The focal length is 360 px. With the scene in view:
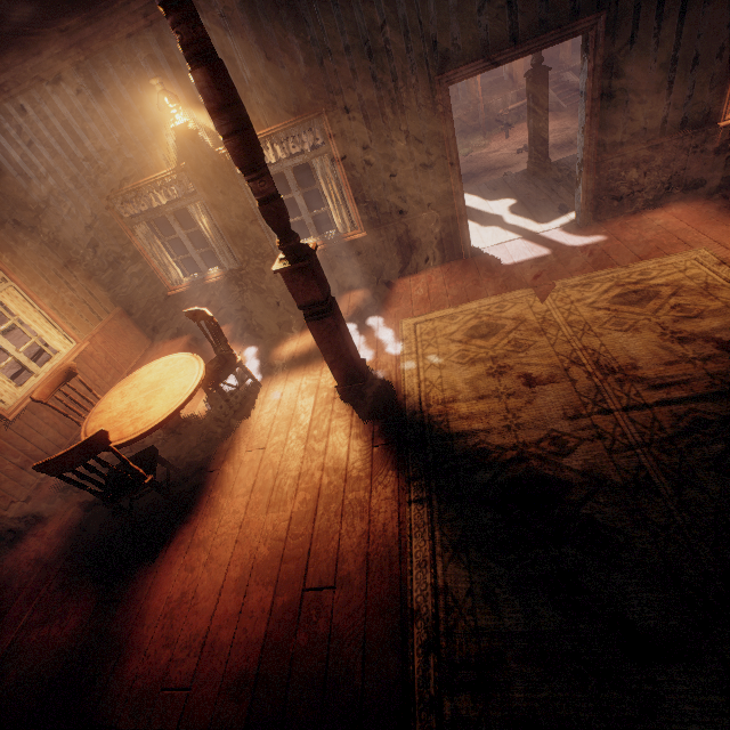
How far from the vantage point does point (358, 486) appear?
3229mm

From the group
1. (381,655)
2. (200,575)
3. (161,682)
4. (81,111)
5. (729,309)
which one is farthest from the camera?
(81,111)

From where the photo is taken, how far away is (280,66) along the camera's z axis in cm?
429

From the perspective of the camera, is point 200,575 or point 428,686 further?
point 200,575

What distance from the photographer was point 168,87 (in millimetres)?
4477

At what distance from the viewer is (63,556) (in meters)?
3.71

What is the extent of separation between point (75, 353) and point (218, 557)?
4.34m

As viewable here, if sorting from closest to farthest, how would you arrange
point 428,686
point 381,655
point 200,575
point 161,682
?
point 428,686
point 381,655
point 161,682
point 200,575

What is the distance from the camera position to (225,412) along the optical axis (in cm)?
466

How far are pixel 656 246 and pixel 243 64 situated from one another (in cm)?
536

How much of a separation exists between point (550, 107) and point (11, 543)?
61.9 feet

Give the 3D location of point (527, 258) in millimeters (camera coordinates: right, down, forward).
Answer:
(2263, -1485, 5082)

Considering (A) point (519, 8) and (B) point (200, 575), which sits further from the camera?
(A) point (519, 8)

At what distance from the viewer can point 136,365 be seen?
655 centimetres

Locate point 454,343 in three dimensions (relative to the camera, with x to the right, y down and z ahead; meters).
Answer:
(1.03, -0.24, 4.20)

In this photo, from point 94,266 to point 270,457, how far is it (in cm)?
501

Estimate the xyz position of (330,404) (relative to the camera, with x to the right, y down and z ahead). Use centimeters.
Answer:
(-40, 45, 414)

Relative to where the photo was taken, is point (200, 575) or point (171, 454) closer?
point (200, 575)

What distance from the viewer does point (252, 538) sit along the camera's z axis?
3.18 metres

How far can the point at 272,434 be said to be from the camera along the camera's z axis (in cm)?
409

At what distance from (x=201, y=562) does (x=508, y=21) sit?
20.4ft

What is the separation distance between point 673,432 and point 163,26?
21.0 ft

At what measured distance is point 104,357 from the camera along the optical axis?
239 inches
